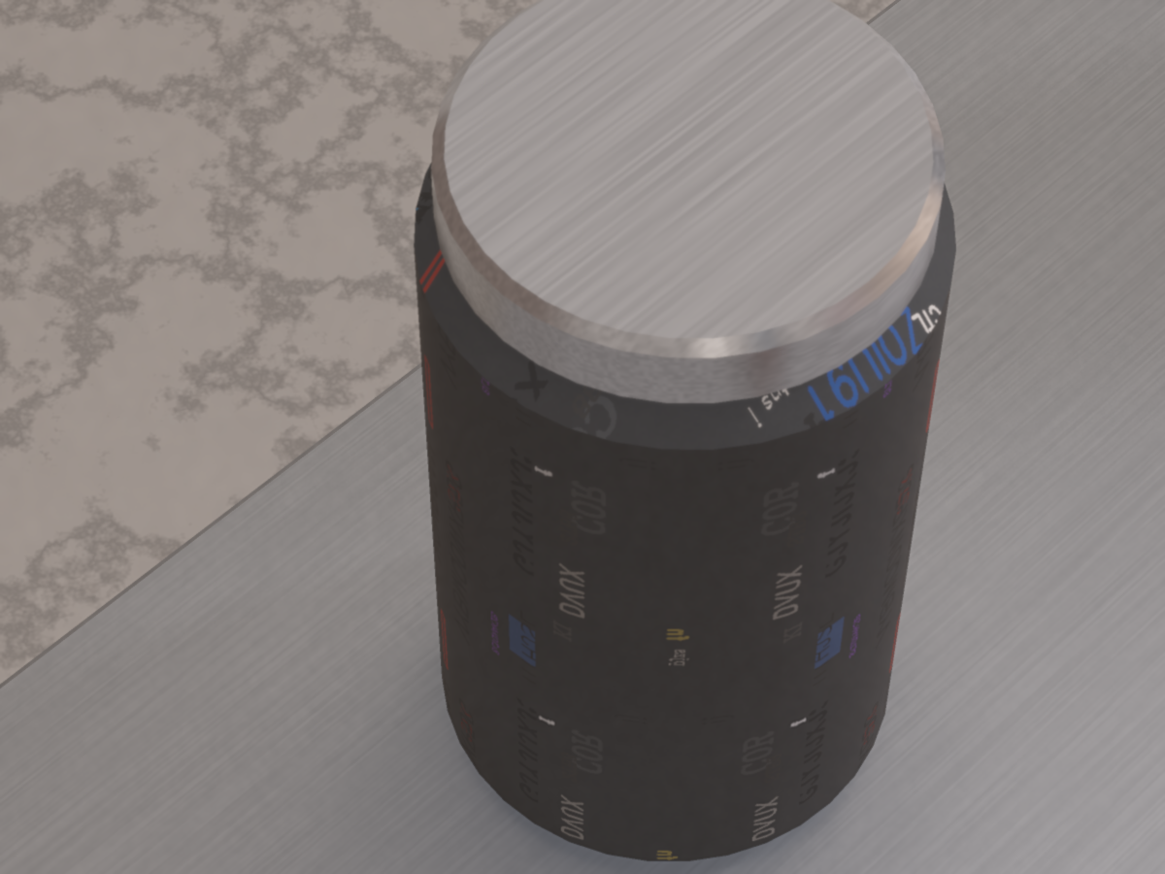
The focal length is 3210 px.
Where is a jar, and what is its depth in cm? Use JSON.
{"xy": [677, 408], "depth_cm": 47.2}
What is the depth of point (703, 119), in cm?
48.4
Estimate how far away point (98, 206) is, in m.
1.830
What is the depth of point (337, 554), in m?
0.622
